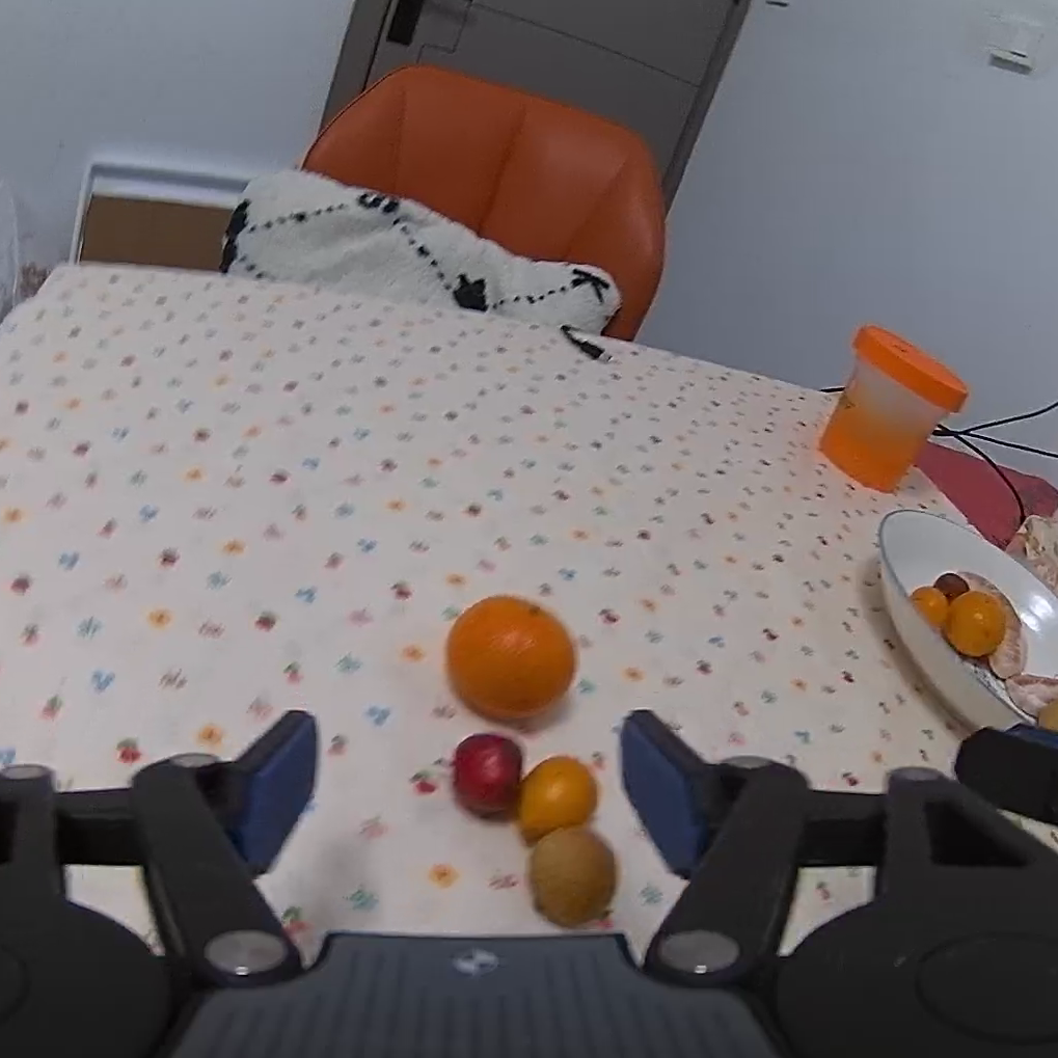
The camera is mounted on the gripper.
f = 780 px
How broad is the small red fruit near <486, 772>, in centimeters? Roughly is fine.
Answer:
Best guess: 2 cm.
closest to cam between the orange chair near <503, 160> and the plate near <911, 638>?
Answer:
The plate is closer to the camera.
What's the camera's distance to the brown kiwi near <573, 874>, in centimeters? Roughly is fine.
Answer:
Approximately 19 cm.
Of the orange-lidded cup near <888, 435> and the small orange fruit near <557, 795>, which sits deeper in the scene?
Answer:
That would be the orange-lidded cup.
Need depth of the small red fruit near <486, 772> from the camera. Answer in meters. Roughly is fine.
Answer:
The small red fruit near <486, 772> sits about 0.21 m away.
